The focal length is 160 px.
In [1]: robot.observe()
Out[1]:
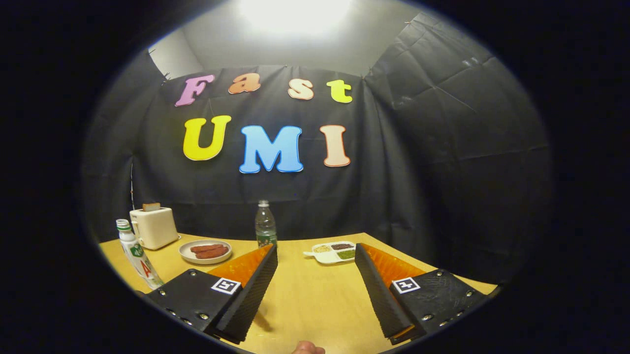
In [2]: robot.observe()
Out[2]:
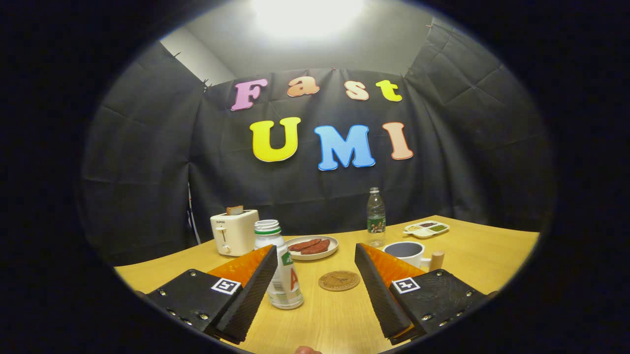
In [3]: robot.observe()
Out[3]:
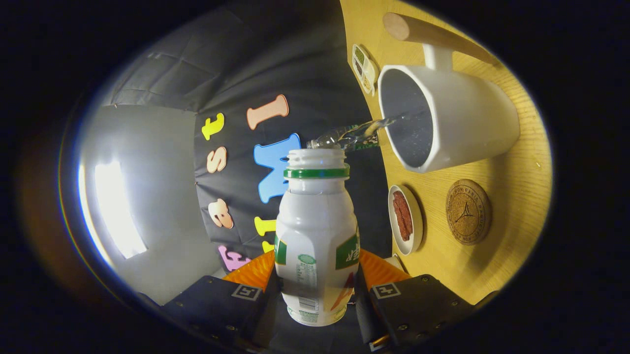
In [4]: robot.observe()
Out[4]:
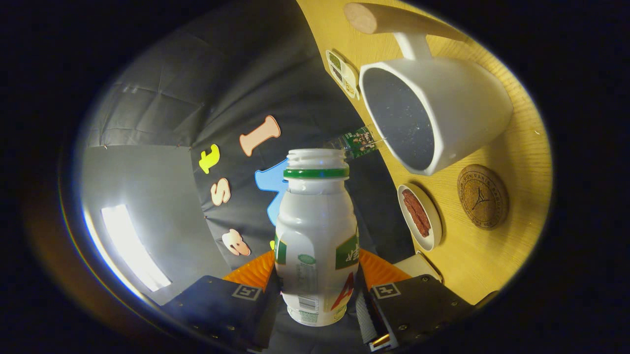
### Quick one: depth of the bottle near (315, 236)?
80 mm

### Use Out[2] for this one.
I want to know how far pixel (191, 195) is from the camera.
776 mm

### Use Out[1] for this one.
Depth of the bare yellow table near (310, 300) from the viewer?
236 mm

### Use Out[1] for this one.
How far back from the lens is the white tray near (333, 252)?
447 mm

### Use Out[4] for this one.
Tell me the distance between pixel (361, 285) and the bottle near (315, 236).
50 mm

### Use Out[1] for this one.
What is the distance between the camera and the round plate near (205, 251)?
385 mm

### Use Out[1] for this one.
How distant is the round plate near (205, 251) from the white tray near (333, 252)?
419 mm

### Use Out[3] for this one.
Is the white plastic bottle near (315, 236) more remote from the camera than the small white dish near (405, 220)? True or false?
false

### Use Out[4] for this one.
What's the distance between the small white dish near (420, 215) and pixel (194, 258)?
1736 mm

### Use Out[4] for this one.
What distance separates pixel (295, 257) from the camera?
83 mm

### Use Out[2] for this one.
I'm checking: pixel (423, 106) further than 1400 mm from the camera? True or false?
false

